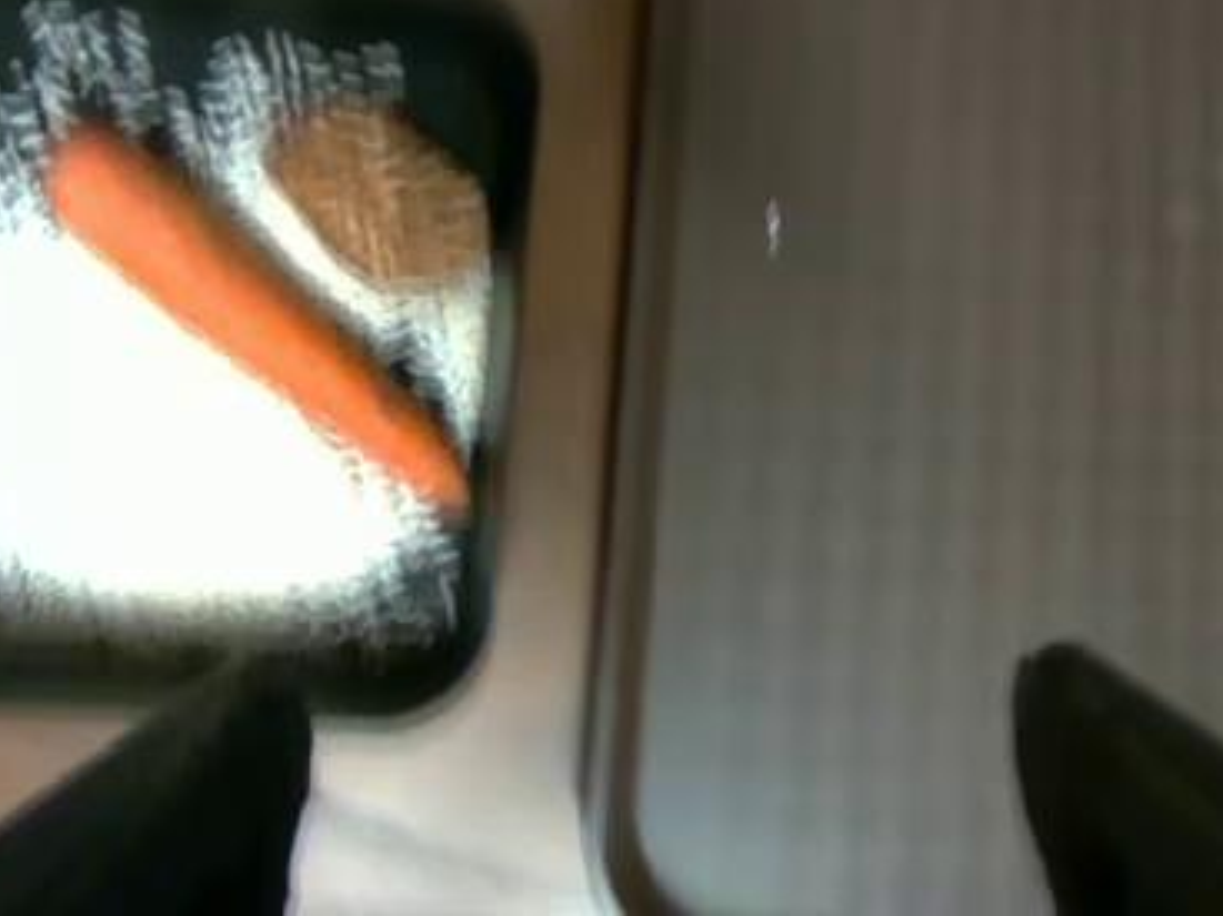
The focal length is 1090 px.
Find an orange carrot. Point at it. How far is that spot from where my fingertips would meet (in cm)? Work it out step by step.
Where the fingertips would meet: at (654, 700), depth ≈ 9.5 cm
Orange carrot: at (134, 214), depth ≈ 26.8 cm
Forward = object depth − fingertip depth = 26.8 − 9.5 = 17.3 cm
Right of the fingertips ≈ -13.1 cm
Down from the fingertips ≈ -5.9 cm
Distance = √(forward² + right² + down²) = √(17.3² + (-13.1)² + (-5.9)²) = 22.5 cm
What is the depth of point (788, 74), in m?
0.329
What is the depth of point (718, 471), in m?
0.313
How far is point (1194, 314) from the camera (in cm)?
34.2
